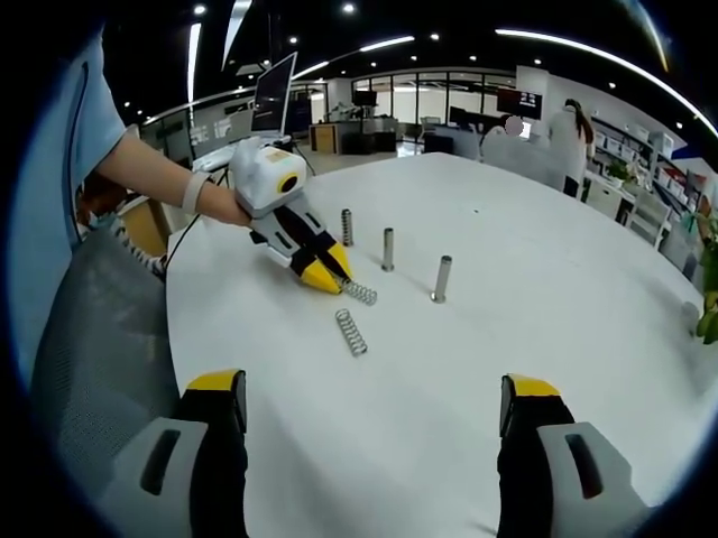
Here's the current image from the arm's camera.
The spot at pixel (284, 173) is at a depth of 8.4 inches.
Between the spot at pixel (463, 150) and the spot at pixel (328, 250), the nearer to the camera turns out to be the spot at pixel (328, 250).
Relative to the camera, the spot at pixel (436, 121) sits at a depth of 174.4 inches.
